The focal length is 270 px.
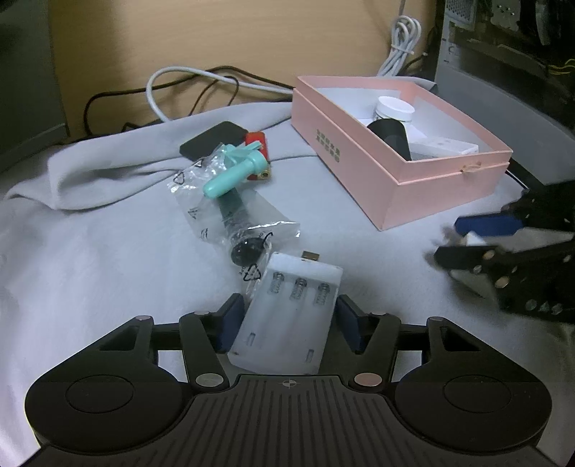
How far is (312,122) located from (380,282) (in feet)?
0.606

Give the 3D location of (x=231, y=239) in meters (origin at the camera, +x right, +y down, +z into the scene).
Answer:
(-0.039, 0.002, 0.184)

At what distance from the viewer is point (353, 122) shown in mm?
207

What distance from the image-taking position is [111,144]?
0.217 meters

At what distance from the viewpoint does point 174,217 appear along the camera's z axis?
0.214 m

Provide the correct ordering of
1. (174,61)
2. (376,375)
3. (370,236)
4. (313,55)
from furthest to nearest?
(313,55)
(174,61)
(370,236)
(376,375)

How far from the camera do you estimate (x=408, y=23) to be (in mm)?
301

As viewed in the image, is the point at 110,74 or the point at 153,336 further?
the point at 110,74

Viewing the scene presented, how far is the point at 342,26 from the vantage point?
334 millimetres

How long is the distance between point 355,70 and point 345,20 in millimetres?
97

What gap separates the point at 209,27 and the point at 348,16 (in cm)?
22.4

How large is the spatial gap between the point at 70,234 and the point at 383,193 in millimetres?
280

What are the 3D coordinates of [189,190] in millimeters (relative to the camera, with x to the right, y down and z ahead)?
(-89, -41, 231)

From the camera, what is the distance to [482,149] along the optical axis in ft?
0.850

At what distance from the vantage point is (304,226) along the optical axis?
21.3cm

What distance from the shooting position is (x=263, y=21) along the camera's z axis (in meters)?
0.296

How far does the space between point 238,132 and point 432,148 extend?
221mm

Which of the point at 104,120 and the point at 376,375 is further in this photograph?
the point at 104,120

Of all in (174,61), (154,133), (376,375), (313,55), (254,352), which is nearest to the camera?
(376,375)

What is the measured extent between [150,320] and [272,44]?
1.316 feet

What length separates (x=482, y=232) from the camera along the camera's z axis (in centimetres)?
18.0

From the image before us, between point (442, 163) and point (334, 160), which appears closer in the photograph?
point (442, 163)

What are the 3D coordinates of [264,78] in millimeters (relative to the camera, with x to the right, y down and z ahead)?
(-34, -236, 352)
